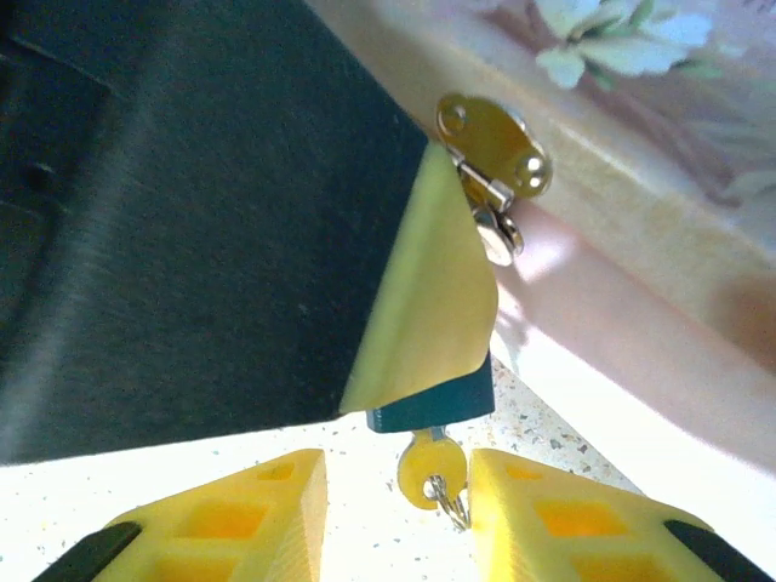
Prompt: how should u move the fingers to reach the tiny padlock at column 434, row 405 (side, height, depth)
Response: 7mm right, 18mm up, 1mm back

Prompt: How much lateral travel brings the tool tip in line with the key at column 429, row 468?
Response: 7mm right

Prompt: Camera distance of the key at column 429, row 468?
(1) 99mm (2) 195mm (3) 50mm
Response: 1

